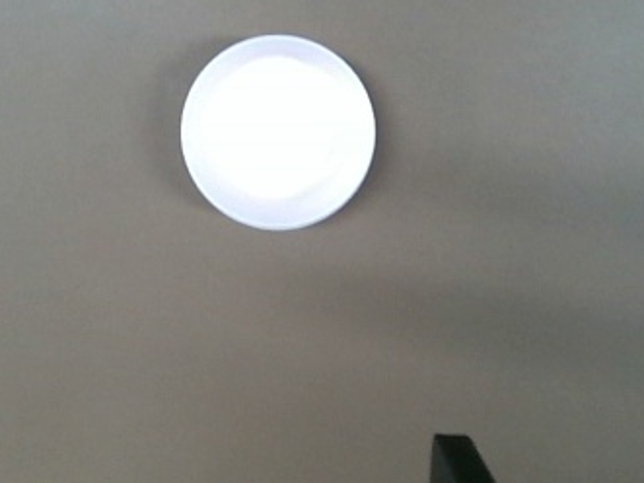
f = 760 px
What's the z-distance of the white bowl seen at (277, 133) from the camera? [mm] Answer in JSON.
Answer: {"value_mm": 500}
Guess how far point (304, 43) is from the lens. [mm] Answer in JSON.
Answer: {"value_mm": 463}
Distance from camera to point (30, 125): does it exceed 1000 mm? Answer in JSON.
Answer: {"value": false}
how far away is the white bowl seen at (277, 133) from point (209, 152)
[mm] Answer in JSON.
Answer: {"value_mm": 48}
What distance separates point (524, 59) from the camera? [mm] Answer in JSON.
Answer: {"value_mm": 504}
